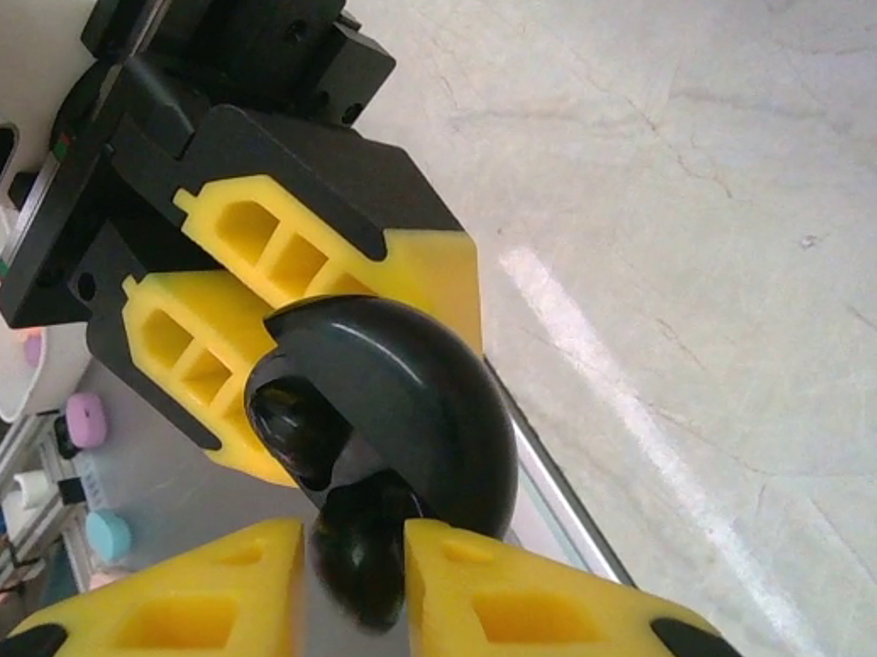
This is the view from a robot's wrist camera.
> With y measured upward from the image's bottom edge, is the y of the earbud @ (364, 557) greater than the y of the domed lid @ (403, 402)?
no
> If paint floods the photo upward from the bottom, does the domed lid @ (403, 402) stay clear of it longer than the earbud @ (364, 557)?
yes
